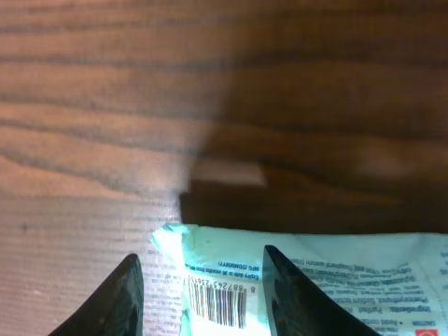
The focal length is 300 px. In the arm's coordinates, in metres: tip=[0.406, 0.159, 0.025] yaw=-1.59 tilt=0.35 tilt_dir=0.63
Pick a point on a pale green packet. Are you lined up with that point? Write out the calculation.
Pale green packet: at (412, 280)
Going straight down, the gripper lands at: (211, 237)
Gap right in the picture ≈ 0.069 m
Gap up in the picture ≈ -0.003 m
Picture right, in the arm's axes = (cos(yaw), sin(yaw)) = (cos(-1.59), sin(-1.59)) = (-0.019, -1.000)
Picture up, in the arm's axes = (-sin(yaw), cos(yaw)) = (1.000, -0.019)
Move = gap right × picture right + gap up × picture up = 0.069 × (-0.019, -1.000) + (-0.003) × (1.000, -0.019) = (-0.004, -0.069) m
Target = tip + move = (0.406, 0.159) + (-0.004, -0.069) = (0.402, 0.090) m
Length of the move = √((-0.004)² + (-0.069)²) = 0.069 m
Lined up (within 0.02 m)? 0.069 ≥ 0.02, so no
